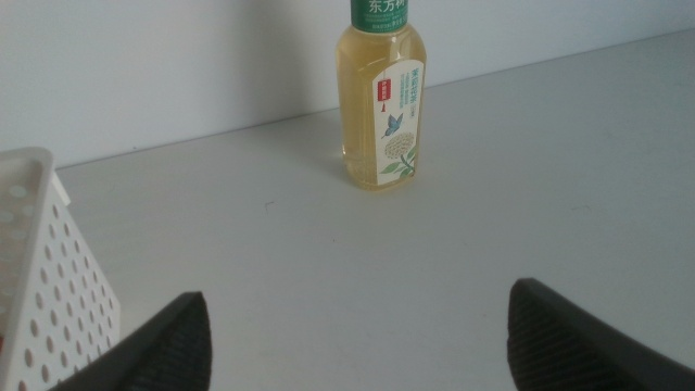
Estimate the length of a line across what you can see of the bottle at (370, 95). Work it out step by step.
True size ≈ 6.4 cm
Edges: (339, 95), (421, 95)
Size in the image = 421 - 339 = 82 px
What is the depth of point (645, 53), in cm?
58.9
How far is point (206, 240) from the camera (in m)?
0.413
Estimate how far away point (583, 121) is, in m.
0.502
